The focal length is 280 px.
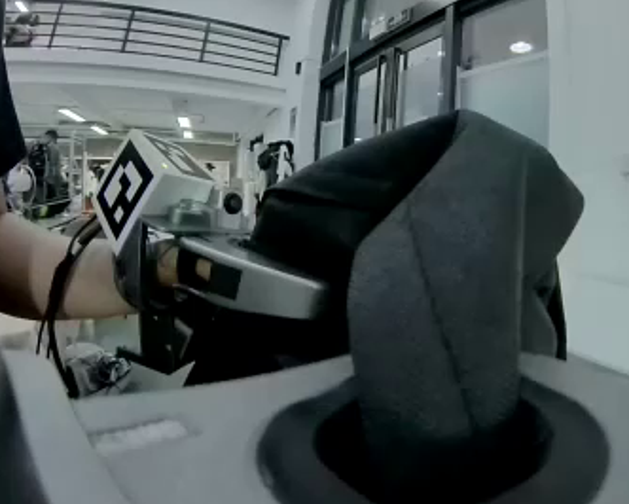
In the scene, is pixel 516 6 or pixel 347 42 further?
pixel 347 42

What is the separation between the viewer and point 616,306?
27.12 inches

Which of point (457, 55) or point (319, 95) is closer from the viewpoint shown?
point (457, 55)

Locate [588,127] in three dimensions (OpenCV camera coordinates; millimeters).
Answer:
(1025, -468, 690)

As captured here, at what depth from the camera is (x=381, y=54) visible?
2253 mm

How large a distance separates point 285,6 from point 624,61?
5.039 m

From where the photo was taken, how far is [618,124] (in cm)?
57.6

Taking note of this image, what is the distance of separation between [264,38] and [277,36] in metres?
0.209

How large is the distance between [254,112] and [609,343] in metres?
5.763

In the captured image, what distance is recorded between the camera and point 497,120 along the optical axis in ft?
4.502

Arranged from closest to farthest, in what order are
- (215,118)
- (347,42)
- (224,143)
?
1. (347,42)
2. (215,118)
3. (224,143)

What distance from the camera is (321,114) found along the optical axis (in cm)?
361.1

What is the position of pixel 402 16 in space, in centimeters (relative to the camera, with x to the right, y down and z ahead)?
(58.7, -199.7, 187.4)

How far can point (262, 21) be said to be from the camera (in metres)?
3.885

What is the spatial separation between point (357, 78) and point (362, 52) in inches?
12.51

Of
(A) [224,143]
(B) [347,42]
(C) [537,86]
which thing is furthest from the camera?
(A) [224,143]

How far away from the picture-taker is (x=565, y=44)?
0.674 metres

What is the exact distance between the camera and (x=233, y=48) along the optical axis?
3896mm

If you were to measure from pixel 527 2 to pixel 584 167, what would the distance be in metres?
1.272

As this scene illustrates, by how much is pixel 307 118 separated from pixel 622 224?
361.2 centimetres

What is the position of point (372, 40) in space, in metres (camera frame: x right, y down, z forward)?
(0.409, -2.015, 2.298)

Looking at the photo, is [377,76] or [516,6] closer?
[516,6]

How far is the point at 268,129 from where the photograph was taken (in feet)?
16.668
